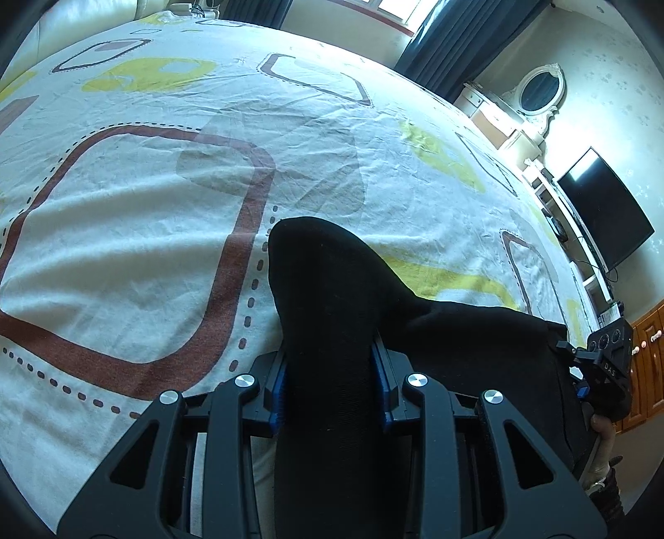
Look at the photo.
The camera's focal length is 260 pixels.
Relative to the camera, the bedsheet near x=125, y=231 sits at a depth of 4.8 in.
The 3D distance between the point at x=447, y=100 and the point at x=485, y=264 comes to 117.8 in.
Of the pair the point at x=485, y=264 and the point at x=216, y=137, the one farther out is the point at x=485, y=264.
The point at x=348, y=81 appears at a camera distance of 19.1 in.
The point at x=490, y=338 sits 6.4 in from the camera.
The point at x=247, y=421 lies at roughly 2.4 in from the camera.
